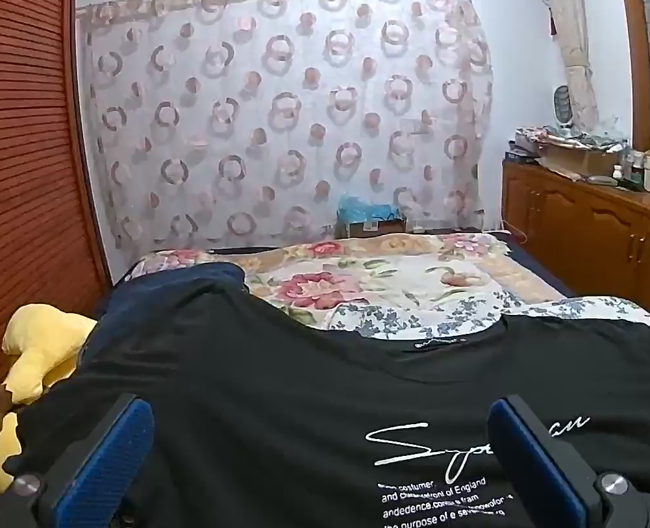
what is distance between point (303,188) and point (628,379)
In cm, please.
196.3 centimeters
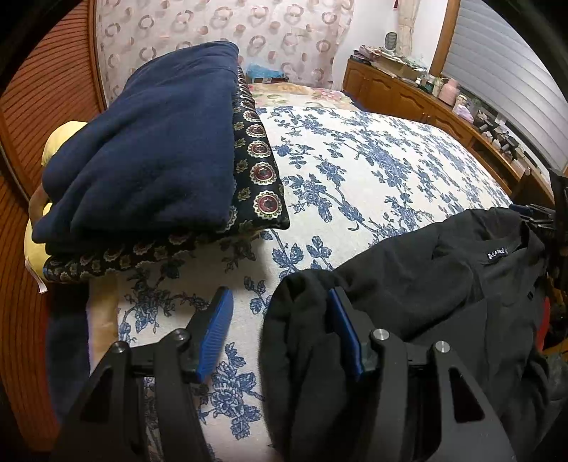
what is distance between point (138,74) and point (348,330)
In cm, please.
33.7 centimeters
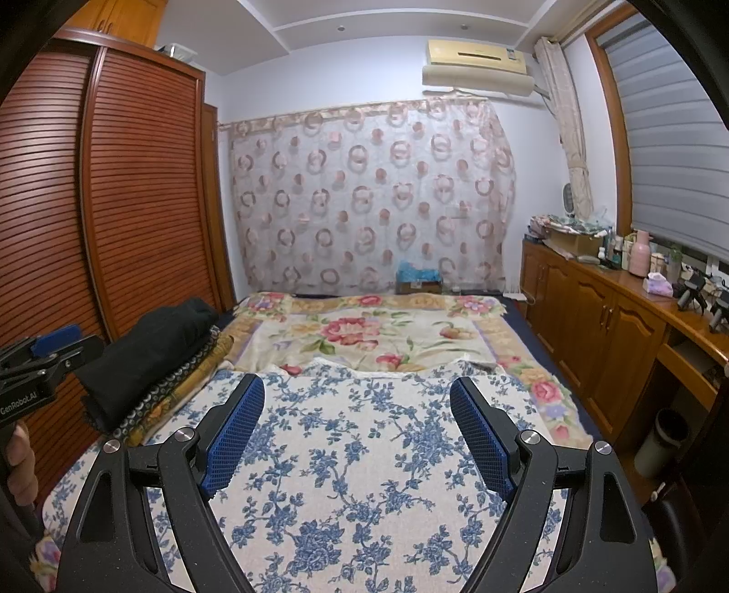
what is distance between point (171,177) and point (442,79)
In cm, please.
187.9 centimeters
